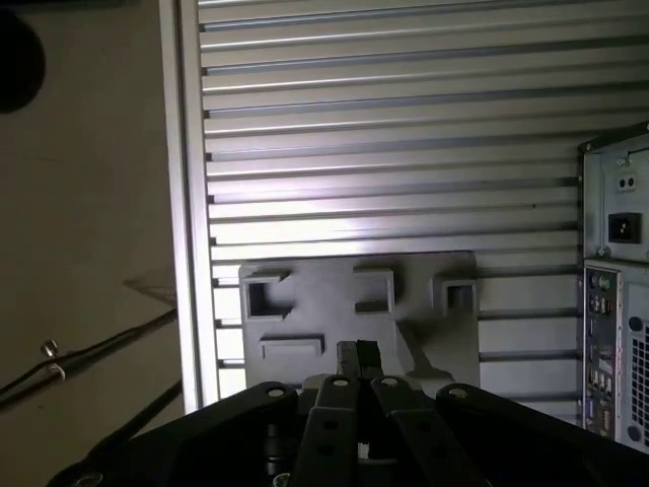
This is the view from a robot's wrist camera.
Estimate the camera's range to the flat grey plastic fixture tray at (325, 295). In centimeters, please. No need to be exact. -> 37 cm
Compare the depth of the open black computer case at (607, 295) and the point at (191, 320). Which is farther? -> The point at (191, 320)
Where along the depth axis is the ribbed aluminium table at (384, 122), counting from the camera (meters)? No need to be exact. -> 0.36 m
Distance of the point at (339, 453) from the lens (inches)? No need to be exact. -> 3 in
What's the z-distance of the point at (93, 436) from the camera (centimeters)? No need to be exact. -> 129 cm
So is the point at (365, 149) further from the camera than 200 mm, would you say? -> Yes
